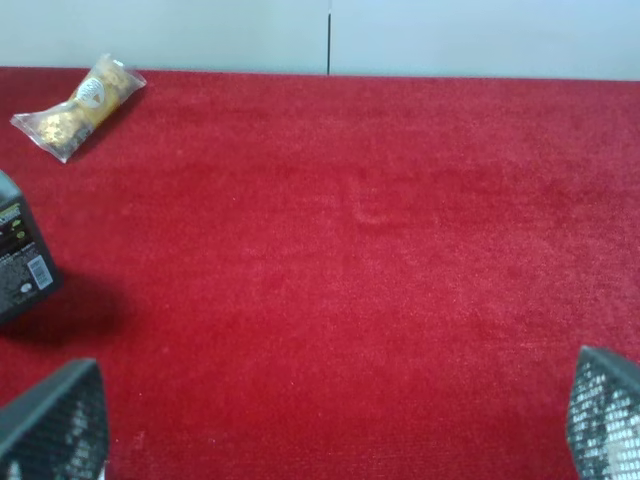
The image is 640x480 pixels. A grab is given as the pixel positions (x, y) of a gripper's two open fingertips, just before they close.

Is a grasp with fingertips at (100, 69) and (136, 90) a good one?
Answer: No

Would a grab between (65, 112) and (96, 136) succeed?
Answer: Yes

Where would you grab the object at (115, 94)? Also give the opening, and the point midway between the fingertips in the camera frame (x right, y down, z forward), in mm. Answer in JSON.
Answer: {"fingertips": [[73, 86], [125, 124]], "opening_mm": 87, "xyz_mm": [-219, -132, 600]}

